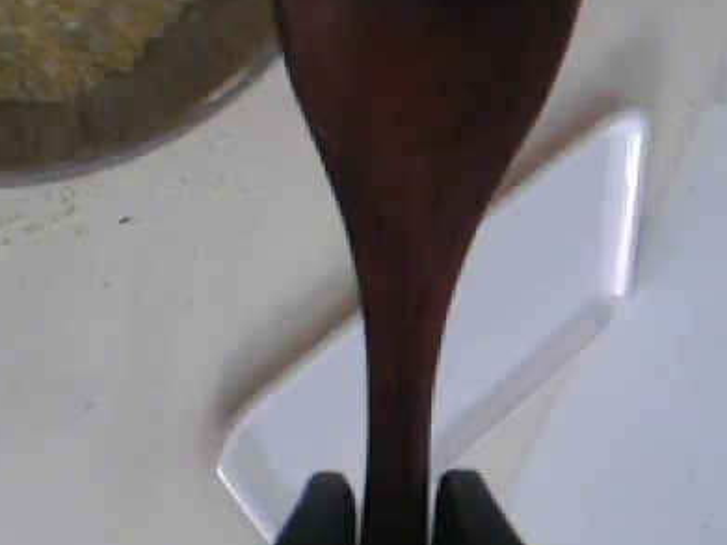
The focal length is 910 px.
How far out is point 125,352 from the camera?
1.021 feet

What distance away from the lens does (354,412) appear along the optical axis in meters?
0.438

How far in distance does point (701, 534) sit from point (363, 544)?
513 millimetres

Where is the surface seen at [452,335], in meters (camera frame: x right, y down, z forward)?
(0.045, 0.032, 0.459)

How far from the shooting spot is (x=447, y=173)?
10.5 centimetres

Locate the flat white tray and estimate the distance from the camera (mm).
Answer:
(532, 300), 496 mm

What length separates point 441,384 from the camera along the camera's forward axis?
0.483m

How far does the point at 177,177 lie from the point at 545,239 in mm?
235

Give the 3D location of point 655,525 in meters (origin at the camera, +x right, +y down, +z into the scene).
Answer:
(0.188, 0.163, 0.581)

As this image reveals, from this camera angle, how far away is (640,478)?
584 millimetres

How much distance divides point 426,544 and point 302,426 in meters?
0.314

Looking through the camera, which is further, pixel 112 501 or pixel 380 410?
pixel 112 501

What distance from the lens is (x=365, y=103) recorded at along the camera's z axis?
0.105 meters

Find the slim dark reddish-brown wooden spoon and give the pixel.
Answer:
[424, 95]

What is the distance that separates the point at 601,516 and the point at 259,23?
0.512 metres

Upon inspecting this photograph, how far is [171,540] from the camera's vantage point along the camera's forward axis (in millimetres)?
403

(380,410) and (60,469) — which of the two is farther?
(60,469)

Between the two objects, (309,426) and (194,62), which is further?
(309,426)

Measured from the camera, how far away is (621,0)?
382mm
